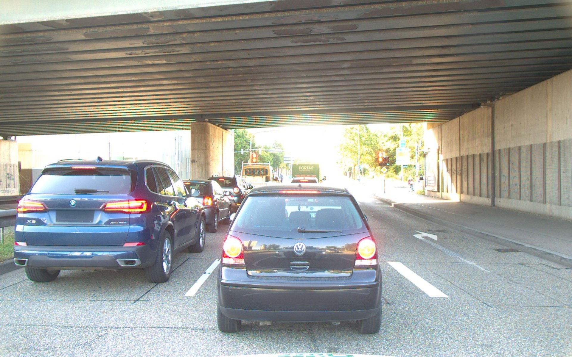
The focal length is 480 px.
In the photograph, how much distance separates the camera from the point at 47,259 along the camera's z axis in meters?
6.06

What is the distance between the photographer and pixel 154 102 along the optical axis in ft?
77.2

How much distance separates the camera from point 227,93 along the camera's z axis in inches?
836

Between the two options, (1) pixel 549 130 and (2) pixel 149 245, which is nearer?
(2) pixel 149 245

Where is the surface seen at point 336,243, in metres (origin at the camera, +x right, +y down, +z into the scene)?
(0.42, 0.59, 4.38)

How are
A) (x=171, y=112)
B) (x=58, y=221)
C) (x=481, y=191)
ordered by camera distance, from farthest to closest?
(x=171, y=112) → (x=481, y=191) → (x=58, y=221)

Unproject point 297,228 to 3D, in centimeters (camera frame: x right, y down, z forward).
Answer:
(7, 47, 445)

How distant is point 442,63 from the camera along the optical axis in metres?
16.4

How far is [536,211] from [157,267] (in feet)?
50.0

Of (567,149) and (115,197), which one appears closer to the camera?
(115,197)

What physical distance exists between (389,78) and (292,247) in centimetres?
1545

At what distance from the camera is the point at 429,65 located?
643 inches

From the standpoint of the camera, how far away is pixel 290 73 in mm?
17321

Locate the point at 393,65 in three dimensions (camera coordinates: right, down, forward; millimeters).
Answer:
(3525, -3614, 16564)

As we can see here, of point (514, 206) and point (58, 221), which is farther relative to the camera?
point (514, 206)

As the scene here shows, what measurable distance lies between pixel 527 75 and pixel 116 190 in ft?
54.7

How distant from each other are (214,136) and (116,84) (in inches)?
503

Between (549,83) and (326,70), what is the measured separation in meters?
7.66

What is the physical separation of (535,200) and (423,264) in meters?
10.9

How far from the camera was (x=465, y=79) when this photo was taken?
19.3 metres

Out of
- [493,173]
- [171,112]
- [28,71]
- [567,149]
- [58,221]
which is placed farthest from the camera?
[171,112]

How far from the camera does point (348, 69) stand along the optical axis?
16867mm

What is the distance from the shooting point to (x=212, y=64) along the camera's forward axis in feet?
51.7
